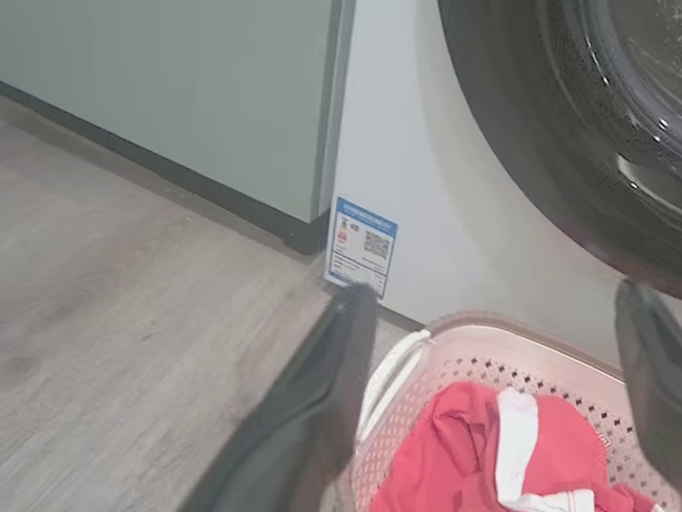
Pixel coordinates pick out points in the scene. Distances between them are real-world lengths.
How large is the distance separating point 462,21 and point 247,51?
0.248 m

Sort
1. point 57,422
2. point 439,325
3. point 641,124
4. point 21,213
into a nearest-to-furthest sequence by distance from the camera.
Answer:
1. point 641,124
2. point 439,325
3. point 57,422
4. point 21,213

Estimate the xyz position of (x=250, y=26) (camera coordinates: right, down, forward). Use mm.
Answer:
(-77, -207, 590)

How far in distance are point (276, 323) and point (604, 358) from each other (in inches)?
14.23

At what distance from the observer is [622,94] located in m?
0.425

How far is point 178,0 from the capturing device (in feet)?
2.026

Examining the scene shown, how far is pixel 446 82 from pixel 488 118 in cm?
5.9

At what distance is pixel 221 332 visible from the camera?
70.4cm

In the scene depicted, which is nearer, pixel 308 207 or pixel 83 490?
pixel 83 490

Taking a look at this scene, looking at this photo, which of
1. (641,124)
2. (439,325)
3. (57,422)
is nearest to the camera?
(641,124)

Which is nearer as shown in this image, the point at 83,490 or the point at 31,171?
the point at 83,490

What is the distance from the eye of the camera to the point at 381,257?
65.4 cm

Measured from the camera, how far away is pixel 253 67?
0.614 m

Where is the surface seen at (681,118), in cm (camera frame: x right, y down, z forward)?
(25.8, -10.9, 42.0)

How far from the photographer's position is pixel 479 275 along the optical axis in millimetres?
591

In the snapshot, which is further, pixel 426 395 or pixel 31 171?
pixel 31 171

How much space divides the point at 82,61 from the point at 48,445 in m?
0.397

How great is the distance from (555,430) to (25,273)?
1.904 ft

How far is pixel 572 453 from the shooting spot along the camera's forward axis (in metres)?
0.462

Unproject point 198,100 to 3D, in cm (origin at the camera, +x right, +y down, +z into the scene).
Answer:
(-13.8, -15.8, 67.9)

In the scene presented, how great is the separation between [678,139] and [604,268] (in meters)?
0.135

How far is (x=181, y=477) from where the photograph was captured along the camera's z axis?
22.75 inches

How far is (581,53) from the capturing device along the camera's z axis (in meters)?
0.413
